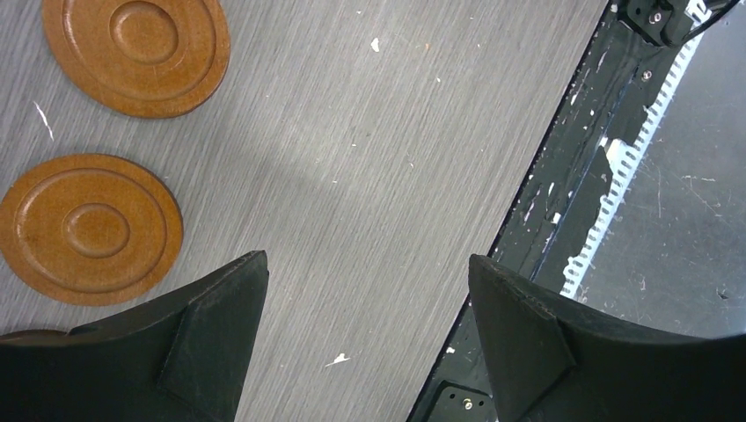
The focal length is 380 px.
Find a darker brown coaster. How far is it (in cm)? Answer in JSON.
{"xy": [91, 233], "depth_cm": 26.7}
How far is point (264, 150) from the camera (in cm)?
30.0
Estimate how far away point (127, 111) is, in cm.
25.7
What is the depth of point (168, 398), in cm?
7.8
